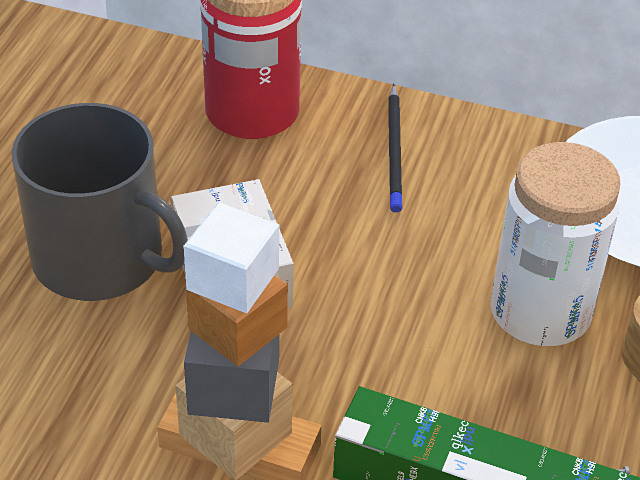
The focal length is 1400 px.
the point at <408, 244> z distance from camera (metres): 0.986
viewer distance to the jar at <555, 243> (metres): 0.848
camera-nearest of the block at <232, 257> and the mug at <98, 225>: block
greater camera distance (the point at <229, 387>, the pen at <395, 151>): pen at <395, 151>
the jar at <555, 243> → the block at <232, 257> length (metres): 0.233
